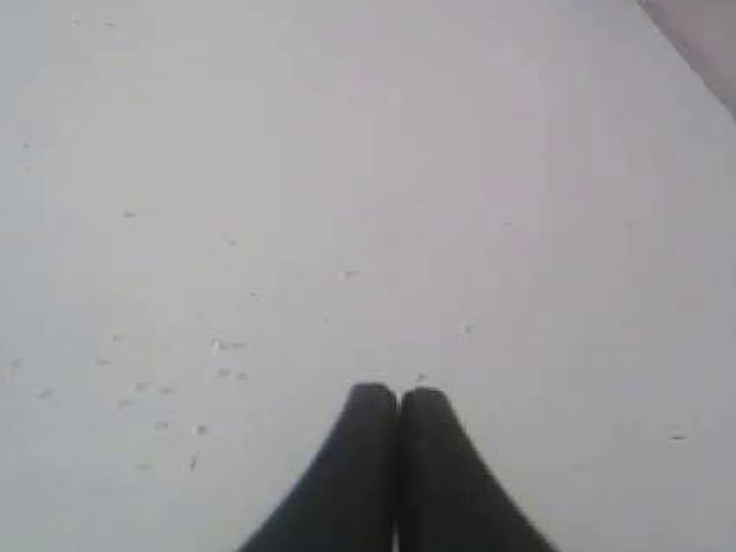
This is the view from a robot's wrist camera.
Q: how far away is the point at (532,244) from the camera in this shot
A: Looks like 0.304 metres.
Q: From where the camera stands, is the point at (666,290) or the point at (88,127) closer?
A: Closer: the point at (666,290)
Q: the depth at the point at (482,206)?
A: The depth is 0.323 metres.
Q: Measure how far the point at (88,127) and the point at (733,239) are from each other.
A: Best guess: 0.276 metres.
